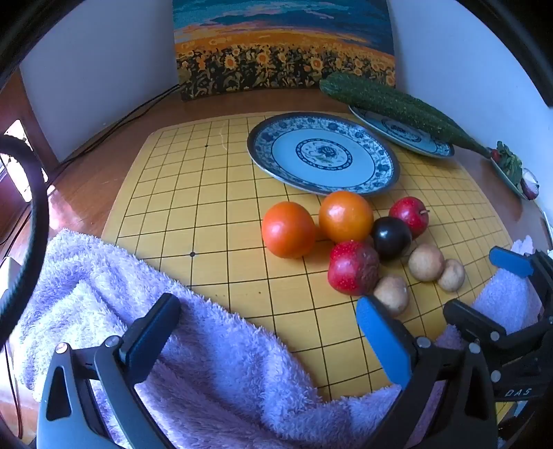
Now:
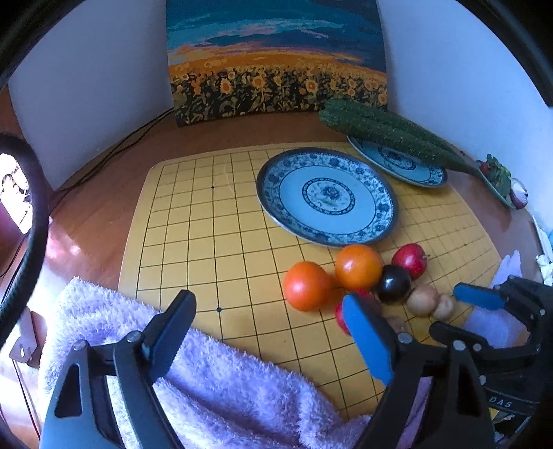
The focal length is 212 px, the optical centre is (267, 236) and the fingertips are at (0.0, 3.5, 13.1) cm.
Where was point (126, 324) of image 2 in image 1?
[98, 265]
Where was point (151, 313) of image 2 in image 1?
[124, 257]
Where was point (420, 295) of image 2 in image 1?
[423, 258]
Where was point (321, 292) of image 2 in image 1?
[302, 234]
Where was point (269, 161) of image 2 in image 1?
[263, 121]
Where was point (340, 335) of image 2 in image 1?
[328, 293]
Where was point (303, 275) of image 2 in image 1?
[281, 216]
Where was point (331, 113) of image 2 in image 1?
[331, 82]
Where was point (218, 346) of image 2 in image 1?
[182, 292]
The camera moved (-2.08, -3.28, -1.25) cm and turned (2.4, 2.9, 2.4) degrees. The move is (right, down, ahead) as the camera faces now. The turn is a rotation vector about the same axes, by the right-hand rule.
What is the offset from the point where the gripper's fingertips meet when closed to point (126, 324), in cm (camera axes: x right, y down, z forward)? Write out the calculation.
In image 1: (98, 265)
Lens distortion: too large to triangulate
Estimated depth ≈ 11.9 cm
Right of the camera ≈ -10.2 cm
Down from the camera ≈ 6.4 cm
Offset = (right, down, depth) − fingertips = (-10.2, 6.4, 11.9) − (0.0, 3.5, 13.1) = (-10.2, 2.9, -1.2) cm
Is that point where the fingertips would close? no
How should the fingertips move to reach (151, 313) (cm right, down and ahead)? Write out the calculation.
In image 1: (124, 257)
Lens distortion: too large to triangulate
Estimated depth ≈ 12.8 cm
Right of the camera ≈ -8.2 cm
Down from the camera ≈ 5.6 cm
Offset = (right, down, depth) − fingertips = (-8.2, 5.6, 12.8) − (0.0, 3.5, 13.1) = (-8.2, 2.1, -0.3) cm
Is that point where the fingertips would close? no
